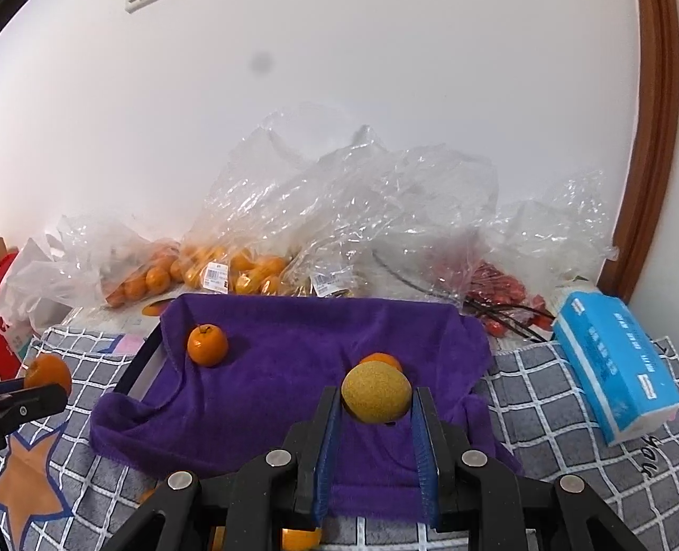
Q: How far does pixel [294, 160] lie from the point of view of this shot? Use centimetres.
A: 37.7 centimeters
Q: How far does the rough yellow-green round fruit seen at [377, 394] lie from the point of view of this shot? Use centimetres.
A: 10.8 centimeters
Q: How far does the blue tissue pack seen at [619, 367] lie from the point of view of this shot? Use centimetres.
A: 19.3 centimeters
